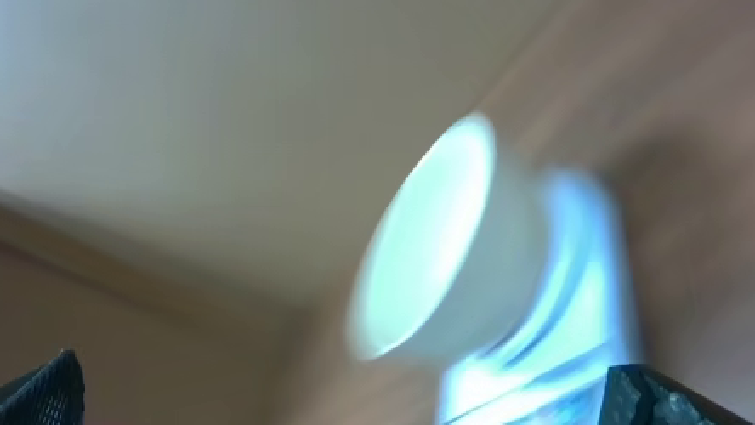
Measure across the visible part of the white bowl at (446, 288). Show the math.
True span ≈ 14.4 cm
Edge pixels: (421, 362), (496, 137)
Span in the image = sqrt((496 - 421)^2 + (362 - 137)^2) = 237 px
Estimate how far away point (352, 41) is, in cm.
66.4
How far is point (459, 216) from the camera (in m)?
0.434
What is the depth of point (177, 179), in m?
0.920
